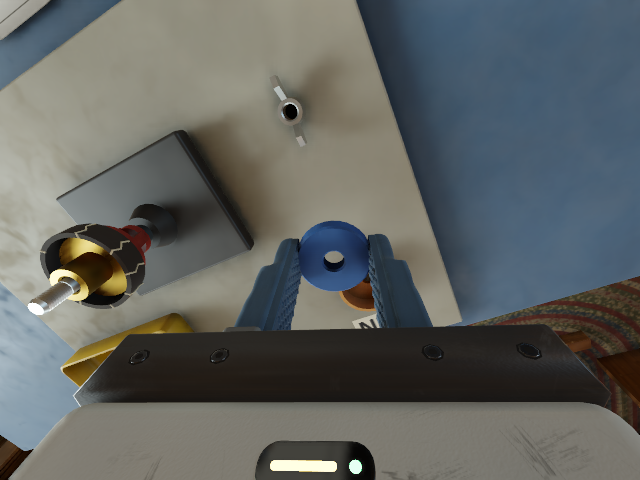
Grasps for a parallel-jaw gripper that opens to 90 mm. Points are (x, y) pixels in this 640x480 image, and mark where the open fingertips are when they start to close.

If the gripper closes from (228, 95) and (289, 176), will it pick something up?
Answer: No

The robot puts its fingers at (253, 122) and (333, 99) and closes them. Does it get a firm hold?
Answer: Yes

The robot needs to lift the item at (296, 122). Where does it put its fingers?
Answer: [[266, 116], [319, 105]]

